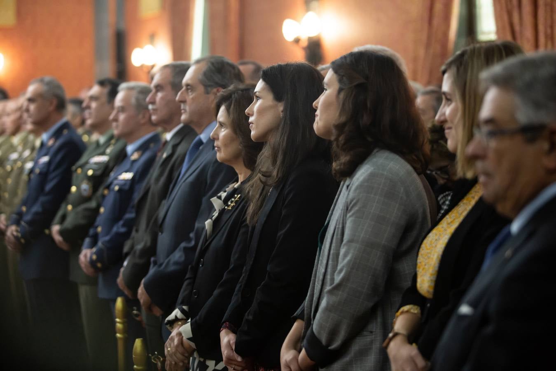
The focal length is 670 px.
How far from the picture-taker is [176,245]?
3.22m

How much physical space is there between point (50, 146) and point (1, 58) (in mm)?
7824

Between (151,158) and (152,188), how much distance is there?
529mm

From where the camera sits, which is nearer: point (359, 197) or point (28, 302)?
point (359, 197)

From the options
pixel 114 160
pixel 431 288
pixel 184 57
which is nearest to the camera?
pixel 431 288

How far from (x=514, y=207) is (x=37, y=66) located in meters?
12.0

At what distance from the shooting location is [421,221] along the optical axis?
1937mm

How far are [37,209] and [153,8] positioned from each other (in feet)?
22.4

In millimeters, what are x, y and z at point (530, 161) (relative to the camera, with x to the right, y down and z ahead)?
(488, -46, 1291)

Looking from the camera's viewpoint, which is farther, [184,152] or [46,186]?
[46,186]

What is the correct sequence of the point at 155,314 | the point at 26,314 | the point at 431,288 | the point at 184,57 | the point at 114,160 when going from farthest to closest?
the point at 184,57 > the point at 26,314 > the point at 114,160 > the point at 155,314 > the point at 431,288

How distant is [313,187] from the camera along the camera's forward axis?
2.26 meters

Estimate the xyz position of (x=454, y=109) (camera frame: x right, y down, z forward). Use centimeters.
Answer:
(48, -21, 184)

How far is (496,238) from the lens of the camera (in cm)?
150

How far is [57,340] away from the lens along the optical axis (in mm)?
5074

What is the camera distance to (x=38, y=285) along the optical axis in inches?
201

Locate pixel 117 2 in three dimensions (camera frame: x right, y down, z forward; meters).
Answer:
(-2.84, -3.25, 11.88)

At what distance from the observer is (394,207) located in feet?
6.16

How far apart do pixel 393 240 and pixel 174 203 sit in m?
1.61

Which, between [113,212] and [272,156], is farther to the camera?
[113,212]

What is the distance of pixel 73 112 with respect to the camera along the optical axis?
7371 millimetres

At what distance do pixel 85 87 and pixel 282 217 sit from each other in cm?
1031

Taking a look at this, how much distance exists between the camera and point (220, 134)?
110 inches
